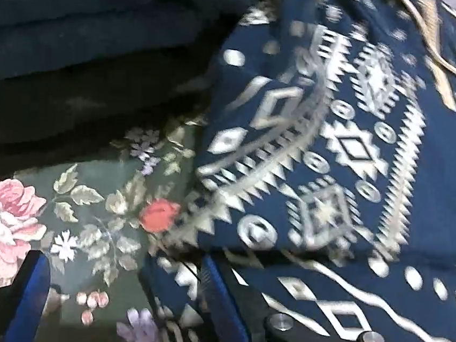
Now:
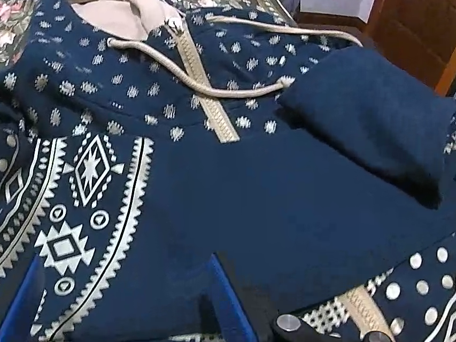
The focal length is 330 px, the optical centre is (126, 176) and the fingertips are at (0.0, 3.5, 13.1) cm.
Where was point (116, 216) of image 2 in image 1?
[398, 135]
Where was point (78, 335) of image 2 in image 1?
[408, 251]
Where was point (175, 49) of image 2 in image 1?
[422, 9]
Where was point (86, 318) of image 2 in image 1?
[404, 232]
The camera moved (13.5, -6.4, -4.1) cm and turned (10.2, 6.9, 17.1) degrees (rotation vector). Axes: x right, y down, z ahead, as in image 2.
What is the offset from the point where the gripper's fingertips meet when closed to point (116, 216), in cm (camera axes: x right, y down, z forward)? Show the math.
In image 1: (398, 135)
Lens distortion: too large to triangulate
Estimated depth ≈ 20.3 cm
Right of the camera = (x - centre x) × depth / focal length = (116 - 126) × 20.3 / 330 = -0.6 cm
Down from the camera = (y - centre y) × depth / focal length = (216 - 176) × 20.3 / 330 = 2.5 cm
From the fingertips = (right, down, depth) - fingertips = (-0.6, 2.5, 20.3) - (0.0, 3.5, 13.1) = (-0.6, -1.0, 7.2) cm
Is that point where the fingertips would close? no
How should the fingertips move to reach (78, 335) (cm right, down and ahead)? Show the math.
In image 1: (408, 251)
Lens distortion: too large to triangulate
Estimated depth ≈ 15.1 cm
Right of the camera ≈ -2.4 cm
Down from the camera ≈ 8.1 cm
From the fingertips = (right, down, depth) - fingertips = (-2.4, 8.1, 15.1) - (0.0, 3.5, 13.1) = (-2.4, 4.6, 2.0) cm
Is that point where the fingertips would close? no
